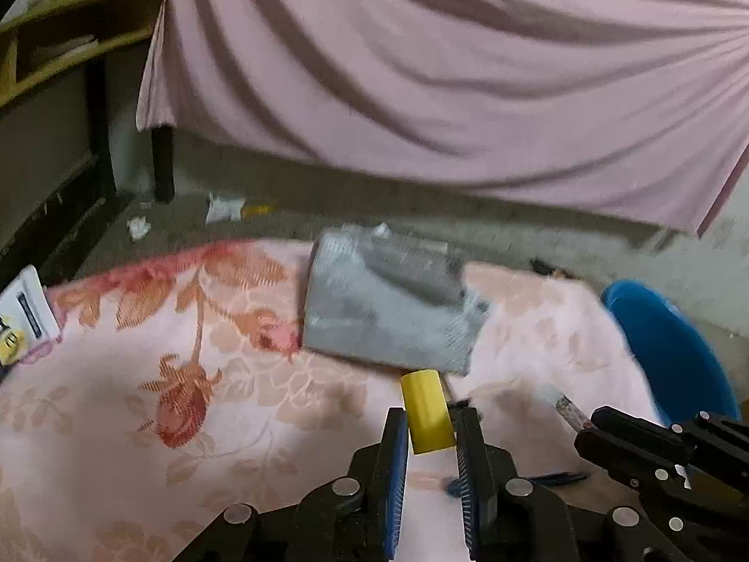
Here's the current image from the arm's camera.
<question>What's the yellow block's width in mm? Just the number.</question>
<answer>14</answer>
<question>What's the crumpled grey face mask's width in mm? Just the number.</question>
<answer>64</answer>
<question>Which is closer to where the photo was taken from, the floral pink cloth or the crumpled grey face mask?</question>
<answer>floral pink cloth</answer>
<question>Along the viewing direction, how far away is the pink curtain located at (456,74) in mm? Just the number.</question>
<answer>670</answer>
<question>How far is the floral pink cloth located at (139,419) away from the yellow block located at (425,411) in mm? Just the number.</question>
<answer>120</answer>
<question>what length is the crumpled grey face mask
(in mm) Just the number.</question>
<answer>91</answer>
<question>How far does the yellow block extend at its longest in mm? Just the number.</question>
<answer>29</answer>
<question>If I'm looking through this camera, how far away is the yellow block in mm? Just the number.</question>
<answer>119</answer>
